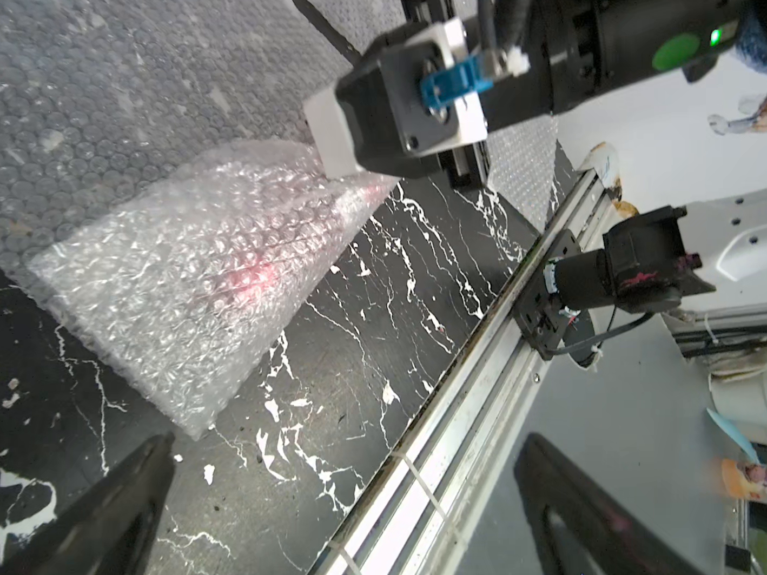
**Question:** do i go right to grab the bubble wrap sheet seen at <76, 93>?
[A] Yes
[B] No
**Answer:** B

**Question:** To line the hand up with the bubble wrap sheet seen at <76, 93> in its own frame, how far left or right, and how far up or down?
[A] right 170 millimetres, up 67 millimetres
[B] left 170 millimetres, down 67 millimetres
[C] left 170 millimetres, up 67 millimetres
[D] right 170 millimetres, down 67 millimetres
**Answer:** C

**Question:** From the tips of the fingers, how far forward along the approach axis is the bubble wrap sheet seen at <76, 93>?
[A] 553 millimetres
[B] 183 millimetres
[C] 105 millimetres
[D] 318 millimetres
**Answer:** B

